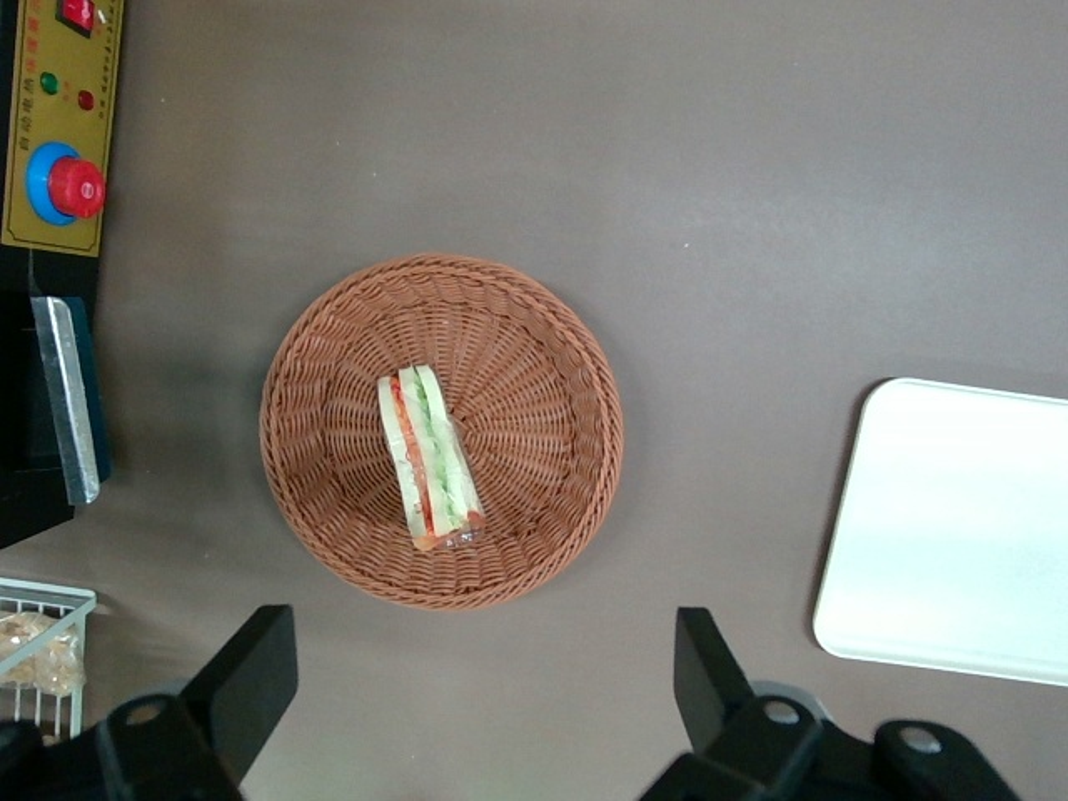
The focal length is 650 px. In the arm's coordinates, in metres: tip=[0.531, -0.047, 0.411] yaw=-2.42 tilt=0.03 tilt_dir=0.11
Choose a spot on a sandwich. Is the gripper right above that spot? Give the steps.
Sandwich: at (429, 458)
Going straight down, the gripper lands at: (531, 401)
Gap right in the image: about -0.074 m
Gap up in the image: about -0.032 m
Image right, in the arm's axes = (cos(yaw), sin(yaw)) = (cos(-2.42), sin(-2.42)) = (-0.751, -0.661)
Image up, in the arm's axes = (-sin(yaw), cos(yaw)) = (0.661, -0.751)
Move = gap right * image right + gap up * image up = -0.074 * (-0.751, -0.661) + (-0.032) * (0.661, -0.751) = (0.034, 0.073) m
New position = tip + move = (0.531, -0.047) + (0.034, 0.073) = (0.565, 0.026) m
Distance to move = sqrt(0.034^2 + 0.073^2) = 0.081 m
Lined up (within 0.02 m)? 0.081 >= 0.02, so no
